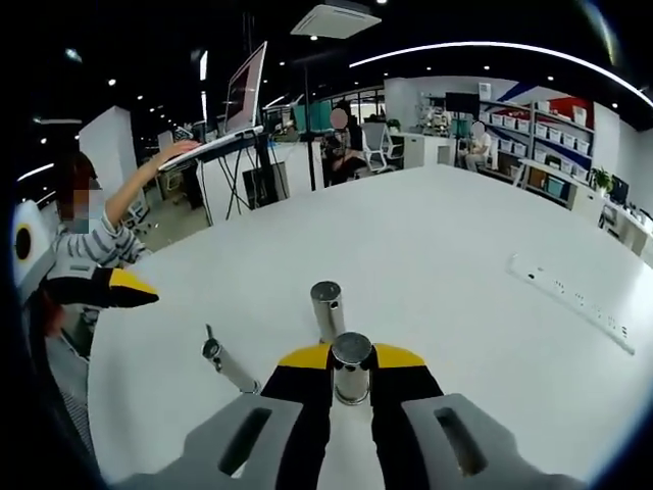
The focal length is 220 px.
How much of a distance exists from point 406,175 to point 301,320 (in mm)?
592

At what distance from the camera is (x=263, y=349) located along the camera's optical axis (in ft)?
0.55

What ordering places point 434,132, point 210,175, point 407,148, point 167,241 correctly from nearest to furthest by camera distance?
1. point 210,175
2. point 167,241
3. point 407,148
4. point 434,132

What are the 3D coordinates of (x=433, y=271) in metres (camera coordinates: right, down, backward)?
(0.114, 0.026, -0.244)

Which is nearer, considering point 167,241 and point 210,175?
point 210,175

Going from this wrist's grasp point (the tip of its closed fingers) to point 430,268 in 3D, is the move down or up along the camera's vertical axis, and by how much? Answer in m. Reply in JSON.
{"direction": "up", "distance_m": 0.038}

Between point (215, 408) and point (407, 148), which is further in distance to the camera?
point (407, 148)

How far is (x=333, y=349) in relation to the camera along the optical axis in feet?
0.33

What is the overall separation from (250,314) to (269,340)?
0.04m

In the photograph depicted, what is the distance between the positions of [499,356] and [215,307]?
0.960 feet

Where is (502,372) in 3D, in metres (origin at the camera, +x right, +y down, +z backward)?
(0.139, 0.105, -0.121)

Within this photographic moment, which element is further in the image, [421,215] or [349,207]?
[349,207]

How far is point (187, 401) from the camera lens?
111 millimetres

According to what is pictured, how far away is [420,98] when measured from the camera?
403.6 cm

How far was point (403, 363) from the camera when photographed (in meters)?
0.09

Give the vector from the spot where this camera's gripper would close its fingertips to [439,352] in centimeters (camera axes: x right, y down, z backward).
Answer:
(8.0, 2.5, -2.8)

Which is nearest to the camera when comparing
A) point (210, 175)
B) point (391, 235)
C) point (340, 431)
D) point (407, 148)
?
point (340, 431)

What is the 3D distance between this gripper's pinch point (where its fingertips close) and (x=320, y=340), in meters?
0.05

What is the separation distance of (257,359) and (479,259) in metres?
0.29

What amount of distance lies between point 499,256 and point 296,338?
0.968ft

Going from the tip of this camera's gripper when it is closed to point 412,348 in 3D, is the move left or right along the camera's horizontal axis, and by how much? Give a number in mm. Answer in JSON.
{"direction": "right", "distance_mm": 58}

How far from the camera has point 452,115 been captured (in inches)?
120.70

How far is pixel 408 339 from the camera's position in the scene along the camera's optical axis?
17.0 centimetres

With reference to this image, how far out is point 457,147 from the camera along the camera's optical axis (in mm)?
2975

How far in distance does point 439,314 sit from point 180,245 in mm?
439

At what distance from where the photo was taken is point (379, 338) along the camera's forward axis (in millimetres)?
174

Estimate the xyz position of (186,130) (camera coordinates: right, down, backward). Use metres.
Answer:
(-2.293, -1.789, -2.237)
